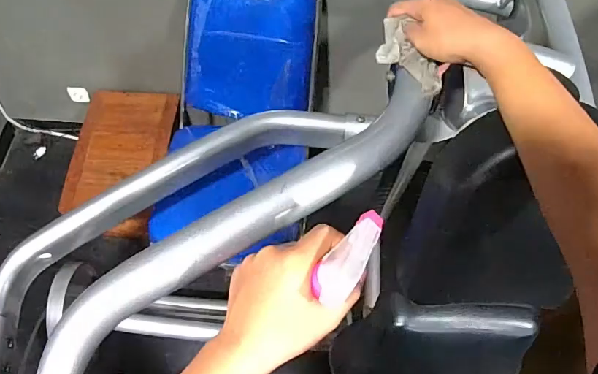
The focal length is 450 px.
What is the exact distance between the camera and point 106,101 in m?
1.35

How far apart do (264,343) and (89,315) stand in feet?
0.64

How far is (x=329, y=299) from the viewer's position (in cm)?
32.5

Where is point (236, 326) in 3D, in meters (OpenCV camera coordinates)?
(-0.048, 0.107, 0.331)

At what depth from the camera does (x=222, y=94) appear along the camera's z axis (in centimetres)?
116.8

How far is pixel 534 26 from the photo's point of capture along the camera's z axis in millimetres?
627

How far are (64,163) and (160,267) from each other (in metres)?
1.52

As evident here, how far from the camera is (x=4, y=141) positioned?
156.3 cm

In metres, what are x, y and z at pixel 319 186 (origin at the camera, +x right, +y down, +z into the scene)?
(0.021, -0.001, 0.451)

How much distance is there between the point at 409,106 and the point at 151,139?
1.02 meters

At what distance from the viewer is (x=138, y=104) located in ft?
4.48

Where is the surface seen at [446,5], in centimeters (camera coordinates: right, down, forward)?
(13.7, -17.4, 38.5)

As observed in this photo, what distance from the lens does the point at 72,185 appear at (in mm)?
1247

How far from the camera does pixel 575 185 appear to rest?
0.27 m

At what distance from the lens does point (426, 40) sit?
1.312ft
